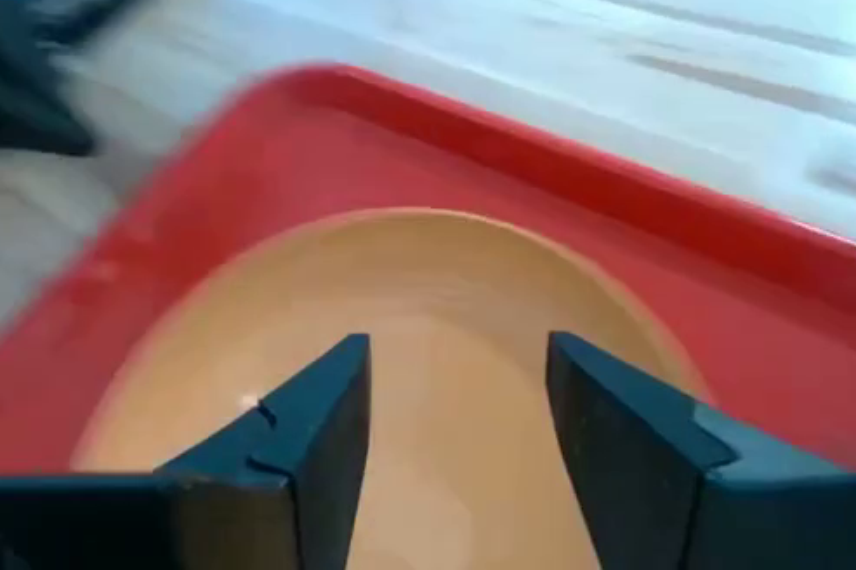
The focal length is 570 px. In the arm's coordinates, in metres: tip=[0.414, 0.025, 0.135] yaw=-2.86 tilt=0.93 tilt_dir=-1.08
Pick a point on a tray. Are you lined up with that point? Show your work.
Tray: at (809, 320)
Going straight down, the gripper lands at: (532, 482)
Offset right in the image ≈ 0.119 m
Offset up in the image ≈ 0.059 m
Image right, in the arm's axes = (cos(yaw), sin(yaw)) = (cos(-2.86), sin(-2.86)) = (-0.961, -0.278)
Image up, in the arm's axes = (-sin(yaw), cos(yaw)) = (0.278, -0.961)
Move = offset right × image right + offset up × image up = 0.119 × (-0.961, -0.278) + 0.059 × (0.278, -0.961) = (-0.098, -0.090) m
Target = tip + move = (0.414, 0.025) + (-0.098, -0.090) = (0.316, -0.065) m
Length of the move = √((-0.098)² + (-0.090)²) = 0.133 m
Lined up (within 0.02 m)? 0.133 ≥ 0.02, so no
